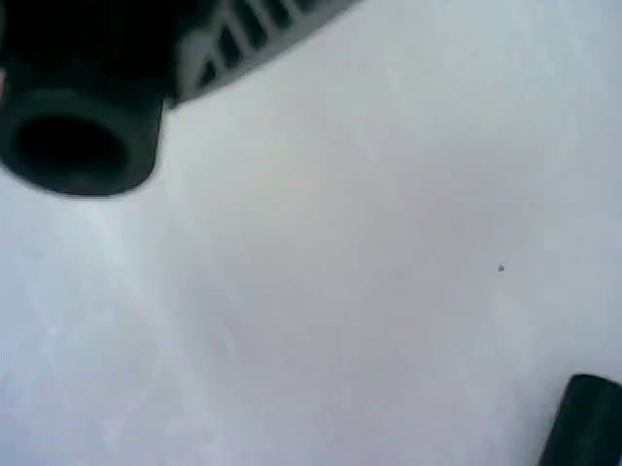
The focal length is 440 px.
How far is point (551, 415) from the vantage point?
0.224 metres

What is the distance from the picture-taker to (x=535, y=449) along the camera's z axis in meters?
0.228

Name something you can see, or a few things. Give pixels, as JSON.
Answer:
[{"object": "black sleeve", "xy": [82, 135]}]

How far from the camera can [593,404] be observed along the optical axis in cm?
20.6

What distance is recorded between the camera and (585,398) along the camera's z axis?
210 mm
